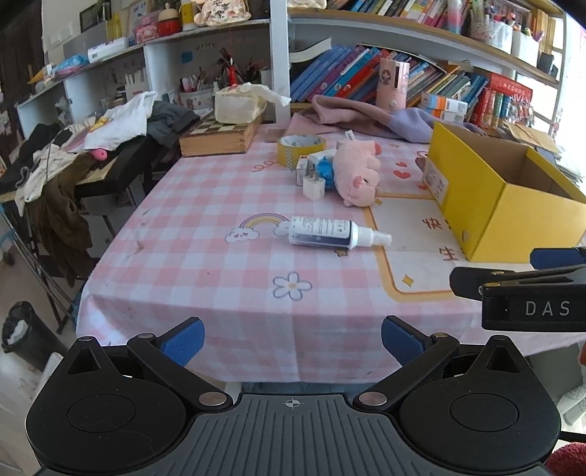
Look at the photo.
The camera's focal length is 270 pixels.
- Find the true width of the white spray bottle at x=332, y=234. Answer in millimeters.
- 34mm wide.
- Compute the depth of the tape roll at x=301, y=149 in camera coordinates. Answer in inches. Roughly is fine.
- Around 18in.
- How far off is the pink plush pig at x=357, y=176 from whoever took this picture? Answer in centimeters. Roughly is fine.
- Around 35cm.
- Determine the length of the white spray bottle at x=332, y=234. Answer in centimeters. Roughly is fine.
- It measures roughly 12cm.
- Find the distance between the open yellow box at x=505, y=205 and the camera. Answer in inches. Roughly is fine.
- 9in, roughly.
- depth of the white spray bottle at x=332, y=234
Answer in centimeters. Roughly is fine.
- Around 30cm.
